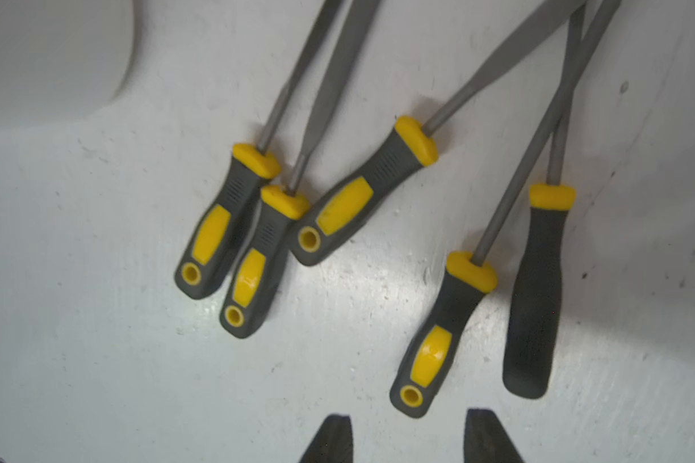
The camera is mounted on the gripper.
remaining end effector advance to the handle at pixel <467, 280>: 0.033 metres
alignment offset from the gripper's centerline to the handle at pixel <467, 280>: right by 0.024 metres; up by 0.017 metres
